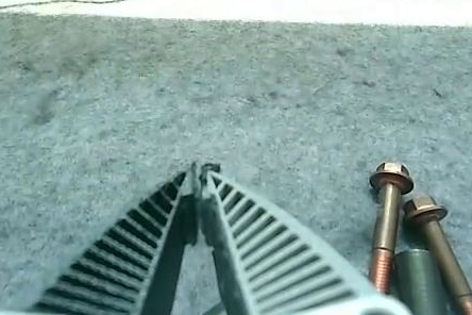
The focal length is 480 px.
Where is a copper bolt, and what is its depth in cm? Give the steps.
Pixel: (391, 180)
Opposite edges: (390, 273), (391, 162)
Apparent size = √((391 − 390)² + (273 − 162)²) = 111 px
Actual size ≈ 5.3 cm
Depth = focal length × actual size ÷ apparent size = 480 × 5.3 ÷ 111 = 22.9 cm
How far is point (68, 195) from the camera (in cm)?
23.6
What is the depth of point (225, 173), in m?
0.246
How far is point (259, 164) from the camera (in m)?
0.252
